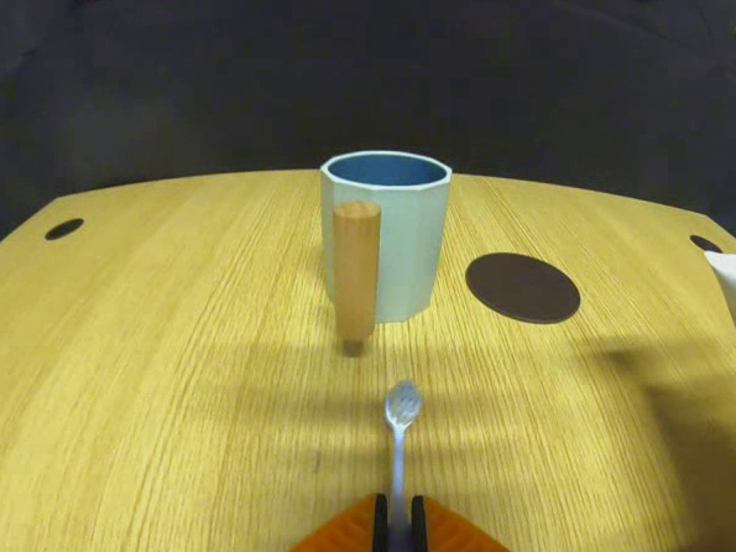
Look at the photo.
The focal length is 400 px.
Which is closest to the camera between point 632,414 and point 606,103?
point 632,414
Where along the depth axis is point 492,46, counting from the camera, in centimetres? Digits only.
38.6
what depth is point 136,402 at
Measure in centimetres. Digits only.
18.9
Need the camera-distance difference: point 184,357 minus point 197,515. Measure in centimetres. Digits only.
8.6
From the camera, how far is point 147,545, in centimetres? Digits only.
11.7
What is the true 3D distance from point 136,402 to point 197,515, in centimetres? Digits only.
8.7
